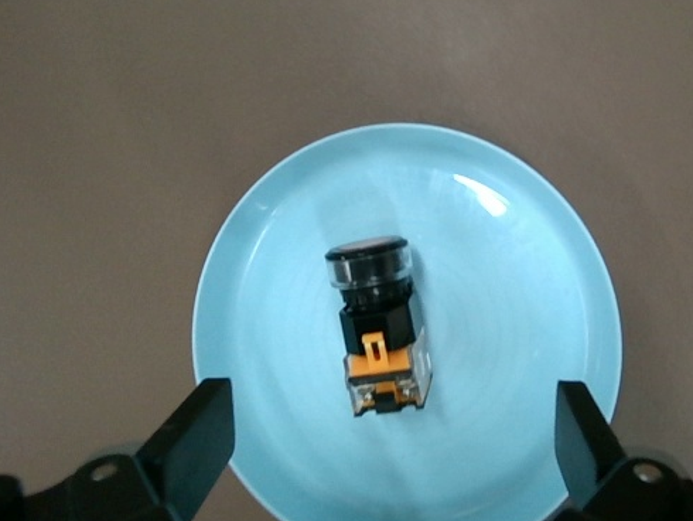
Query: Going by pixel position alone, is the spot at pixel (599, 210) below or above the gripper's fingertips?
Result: In the photo, the spot at pixel (599, 210) is above the gripper's fingertips.
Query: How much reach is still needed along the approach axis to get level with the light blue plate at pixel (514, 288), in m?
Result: Still 0.079 metres.
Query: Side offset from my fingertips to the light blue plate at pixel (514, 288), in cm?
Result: 4.8 centimetres right, more or less.
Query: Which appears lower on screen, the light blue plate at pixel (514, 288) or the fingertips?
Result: The fingertips are lower in the 2D image.
